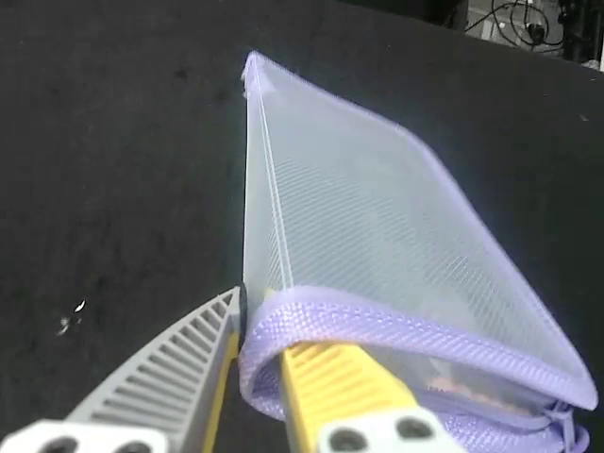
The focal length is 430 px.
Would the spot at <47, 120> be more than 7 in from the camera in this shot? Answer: Yes.
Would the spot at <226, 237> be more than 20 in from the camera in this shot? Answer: No.
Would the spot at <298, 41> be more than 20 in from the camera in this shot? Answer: No.
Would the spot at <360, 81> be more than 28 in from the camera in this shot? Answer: No.
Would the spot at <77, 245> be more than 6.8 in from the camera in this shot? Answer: Yes.
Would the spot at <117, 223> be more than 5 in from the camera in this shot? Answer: Yes.
